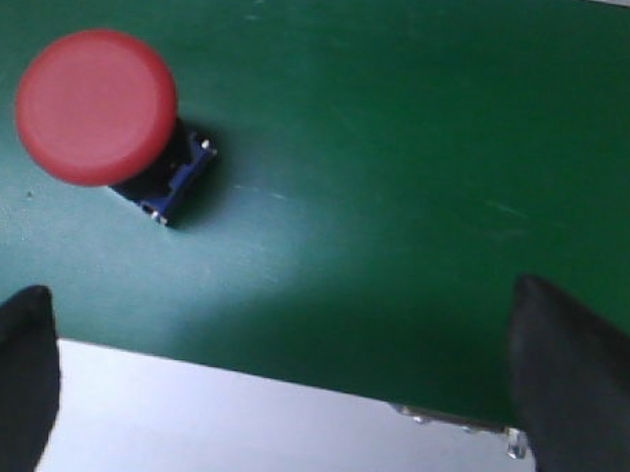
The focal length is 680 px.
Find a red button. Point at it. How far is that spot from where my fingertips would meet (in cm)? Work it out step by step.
Where the fingertips would meet: at (297, 334), depth ≈ 11.7 cm
Red button: at (96, 105), depth ≈ 14.6 cm
Forward = object depth - fingertip depth = 14.6 - 11.7 = 2.9 cm
Right of the fingertips ≈ -4.2 cm
Down from the fingertips ≈ -4.1 cm
Total distance = √(forward² + right² + down²) = √(2.9² + (-4.2)² + (-4.1)²) = 6.5 cm
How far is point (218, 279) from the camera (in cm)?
22.2
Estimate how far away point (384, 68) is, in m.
0.240
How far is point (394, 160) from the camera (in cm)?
23.3
